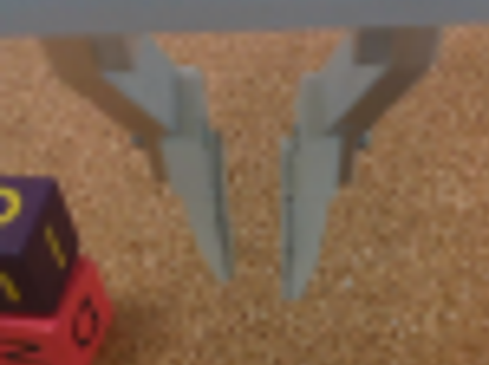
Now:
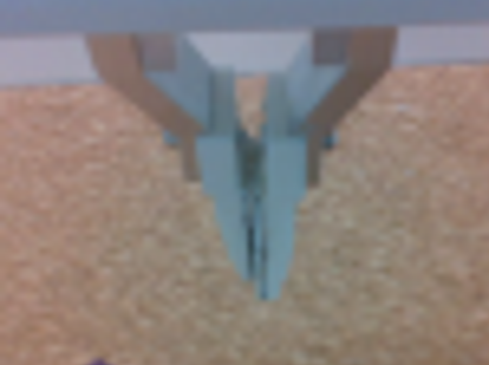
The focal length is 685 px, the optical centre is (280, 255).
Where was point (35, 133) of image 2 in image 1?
out of view
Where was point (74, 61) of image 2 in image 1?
out of view
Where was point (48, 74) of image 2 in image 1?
out of view
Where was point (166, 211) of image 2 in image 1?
out of view
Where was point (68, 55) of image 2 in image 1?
out of view
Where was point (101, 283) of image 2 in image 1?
out of view
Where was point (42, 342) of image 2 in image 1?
out of view
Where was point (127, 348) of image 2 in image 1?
out of view
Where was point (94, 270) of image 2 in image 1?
out of view
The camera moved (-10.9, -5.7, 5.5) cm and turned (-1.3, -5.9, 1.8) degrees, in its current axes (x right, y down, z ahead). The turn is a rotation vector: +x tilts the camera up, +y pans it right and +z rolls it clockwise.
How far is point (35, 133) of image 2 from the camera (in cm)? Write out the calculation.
In image 1: out of view, so can't triangulate
Depth ≈ 38.6 cm
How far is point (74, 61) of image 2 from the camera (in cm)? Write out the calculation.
In image 1: out of view, so can't triangulate
Depth ≈ 40.0 cm
